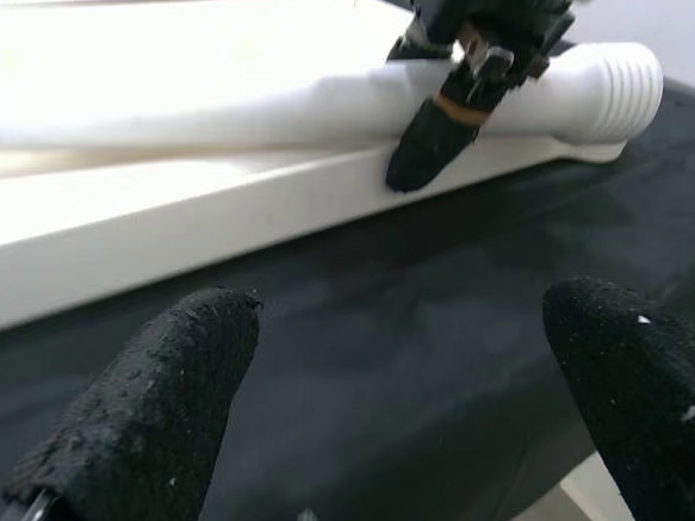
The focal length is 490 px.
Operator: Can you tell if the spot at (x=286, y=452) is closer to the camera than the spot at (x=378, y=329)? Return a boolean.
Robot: True
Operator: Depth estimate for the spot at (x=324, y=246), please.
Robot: It's about 23.8 centimeters away.
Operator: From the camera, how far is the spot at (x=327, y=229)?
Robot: Estimated at 24.7 centimeters.
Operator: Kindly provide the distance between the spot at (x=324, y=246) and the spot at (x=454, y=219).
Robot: Somewhere around 7.5 centimeters.
